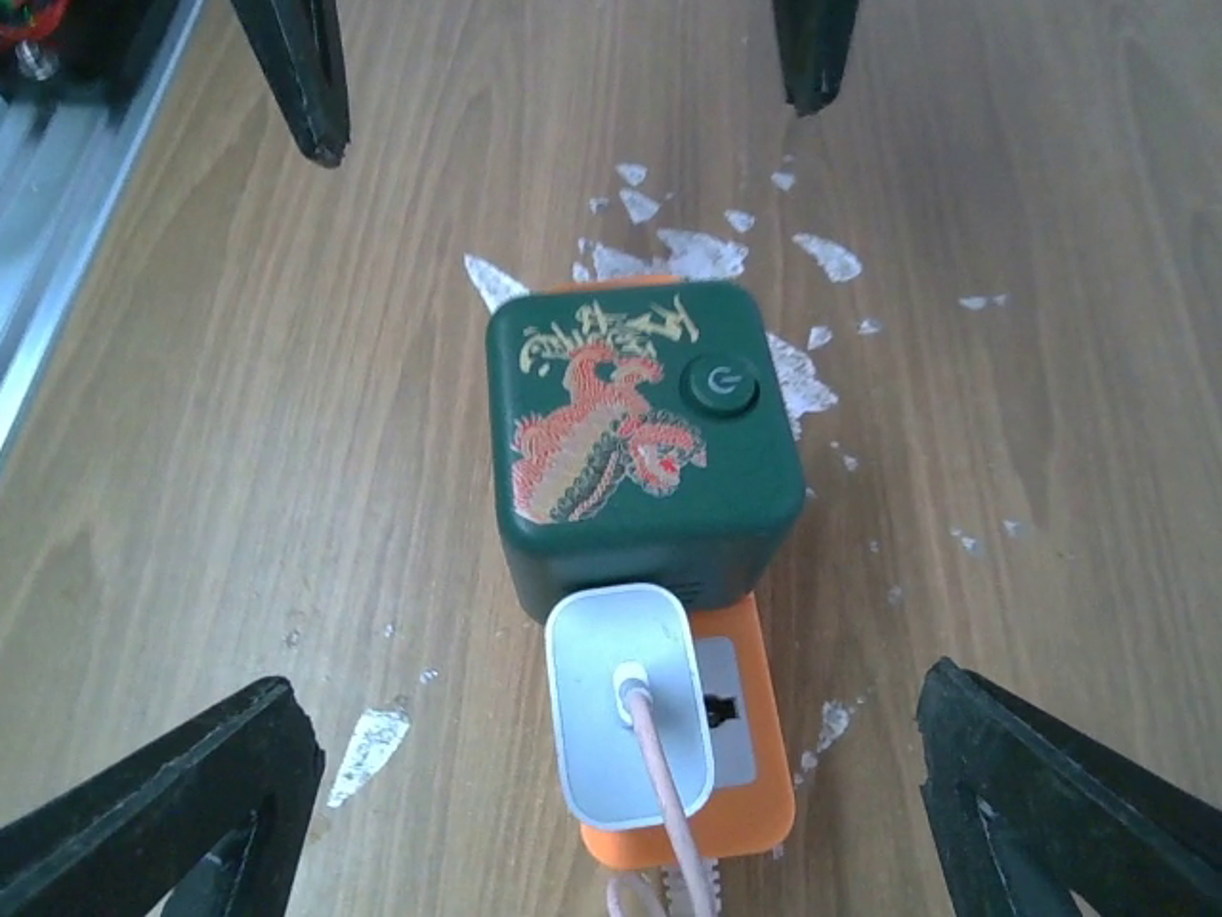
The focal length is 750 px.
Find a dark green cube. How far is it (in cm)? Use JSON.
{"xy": [646, 467], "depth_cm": 13.3}
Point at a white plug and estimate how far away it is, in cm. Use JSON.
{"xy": [631, 677], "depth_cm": 13.5}
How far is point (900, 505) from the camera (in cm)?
22.9
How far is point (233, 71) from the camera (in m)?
0.31
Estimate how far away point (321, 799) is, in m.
0.19
